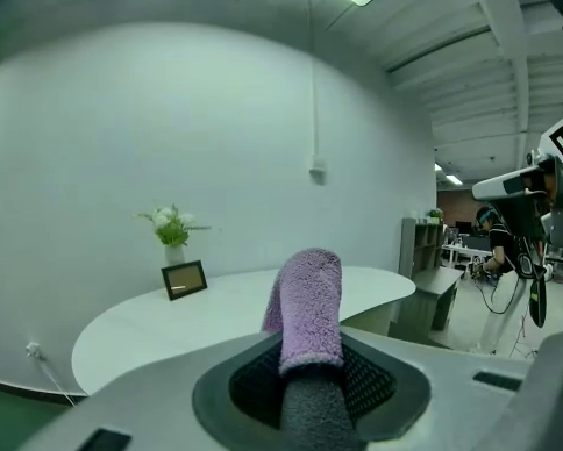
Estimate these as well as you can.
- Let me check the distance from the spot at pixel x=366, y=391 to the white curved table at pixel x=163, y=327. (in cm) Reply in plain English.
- The distance of the spot at pixel x=366, y=391 from the white curved table at pixel x=163, y=327 is about 50.7 cm.
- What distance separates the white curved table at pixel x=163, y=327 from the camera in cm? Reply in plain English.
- The estimated depth of the white curved table at pixel x=163, y=327 from the camera is 37.2 cm.
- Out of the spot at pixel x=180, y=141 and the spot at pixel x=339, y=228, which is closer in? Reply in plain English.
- When the spot at pixel x=180, y=141 and the spot at pixel x=339, y=228 are compared by distance to the camera, the closer is the spot at pixel x=180, y=141.
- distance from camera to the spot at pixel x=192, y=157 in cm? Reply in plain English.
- Judging by eye, the spot at pixel x=192, y=157 is 73.8 cm from the camera.
